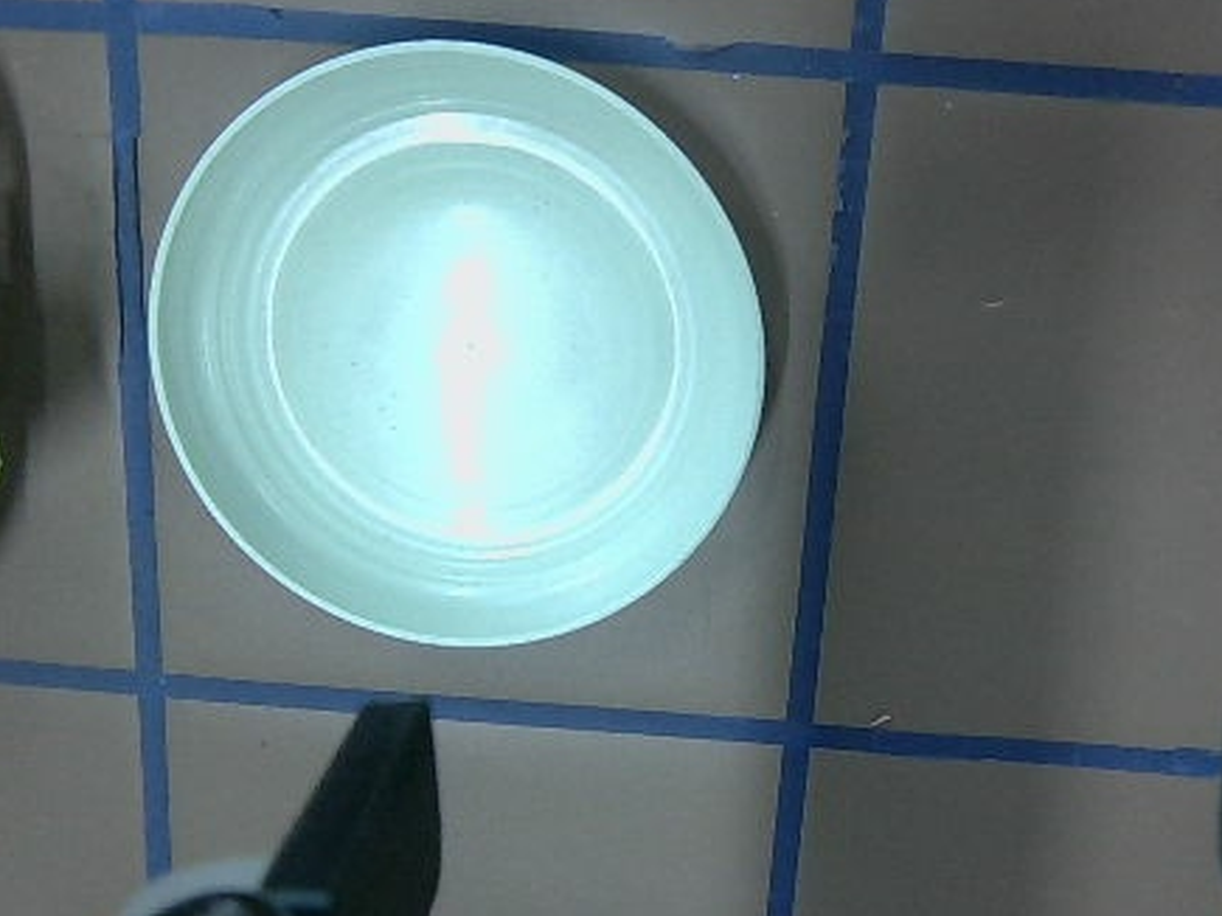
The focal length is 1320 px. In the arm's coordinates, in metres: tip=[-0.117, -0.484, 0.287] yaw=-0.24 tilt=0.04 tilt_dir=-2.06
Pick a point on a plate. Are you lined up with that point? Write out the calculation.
Plate: at (459, 363)
Going straight down, the gripper lands at: (795, 312)
Gap right in the picture ≈ -0.111 m
Gap up in the picture ≈ -0.015 m
Picture right, in the arm's axes = (cos(yaw), sin(yaw)) = (cos(-0.24), sin(-0.24)) = (0.971, -0.238)
Picture up, in the arm's axes = (-sin(yaw), cos(yaw)) = (0.238, 0.971)
Move = gap right * picture right + gap up * picture up = -0.111 * (0.971, -0.238) + (-0.015) * (0.238, 0.971) = (-0.111, 0.012) m
Target = tip + move = (-0.117, -0.484) + (-0.111, 0.012) = (-0.228, -0.472) m
Length of the move = sqrt((-0.111)^2 + 0.012^2) = 0.112 m
Lined up (within 0.02 m)? 0.112 >= 0.02, so no
